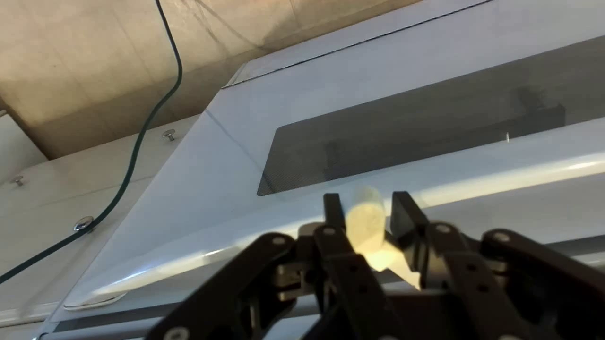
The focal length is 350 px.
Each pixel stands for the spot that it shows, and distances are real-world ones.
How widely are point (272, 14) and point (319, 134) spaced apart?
62.9 centimetres

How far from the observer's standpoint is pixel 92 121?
3.745 feet

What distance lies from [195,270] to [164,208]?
0.139m

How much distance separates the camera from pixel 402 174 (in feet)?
0.688

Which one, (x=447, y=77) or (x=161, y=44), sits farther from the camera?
(x=161, y=44)

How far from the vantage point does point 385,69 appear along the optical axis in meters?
0.504

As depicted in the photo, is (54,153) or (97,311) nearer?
(97,311)

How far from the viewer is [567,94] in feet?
1.005

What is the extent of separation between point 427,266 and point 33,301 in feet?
1.670

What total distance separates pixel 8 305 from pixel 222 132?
353 mm

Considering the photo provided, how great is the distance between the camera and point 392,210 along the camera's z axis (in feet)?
0.554

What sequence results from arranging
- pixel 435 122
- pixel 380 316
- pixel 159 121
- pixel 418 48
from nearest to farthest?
pixel 380 316, pixel 435 122, pixel 418 48, pixel 159 121

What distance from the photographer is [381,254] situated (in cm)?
15.1

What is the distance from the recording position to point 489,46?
0.446m

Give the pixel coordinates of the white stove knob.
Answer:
[367, 226]

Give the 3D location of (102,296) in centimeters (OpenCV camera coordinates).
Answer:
(-16.2, 10.0, 27.9)

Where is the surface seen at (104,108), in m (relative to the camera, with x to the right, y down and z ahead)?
(-0.641, -0.205, 1.110)

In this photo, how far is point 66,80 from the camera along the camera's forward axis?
3.508 feet
